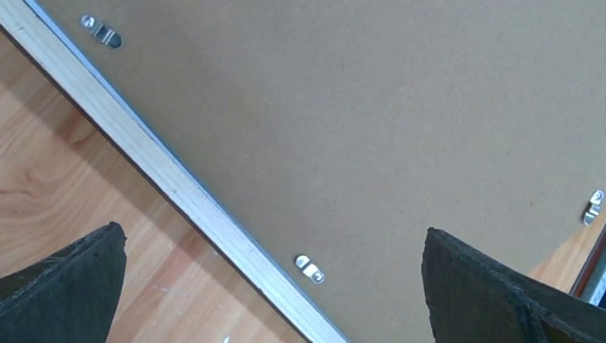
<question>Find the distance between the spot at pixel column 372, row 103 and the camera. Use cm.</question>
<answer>About 32.6 cm.</answer>
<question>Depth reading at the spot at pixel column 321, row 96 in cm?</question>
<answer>About 31.4 cm.</answer>
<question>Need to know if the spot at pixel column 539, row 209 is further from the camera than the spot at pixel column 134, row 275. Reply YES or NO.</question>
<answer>YES.</answer>
